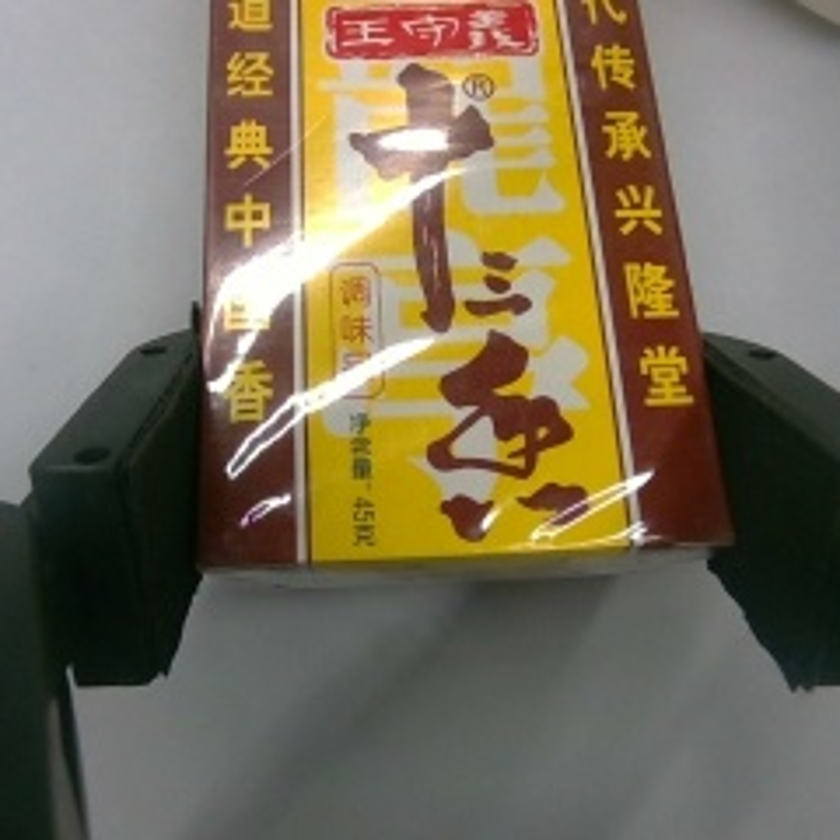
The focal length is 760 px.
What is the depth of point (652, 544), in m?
0.08
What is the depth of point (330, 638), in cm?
11.0
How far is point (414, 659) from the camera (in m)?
0.11
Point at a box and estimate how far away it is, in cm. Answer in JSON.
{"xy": [456, 425], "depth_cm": 7.8}
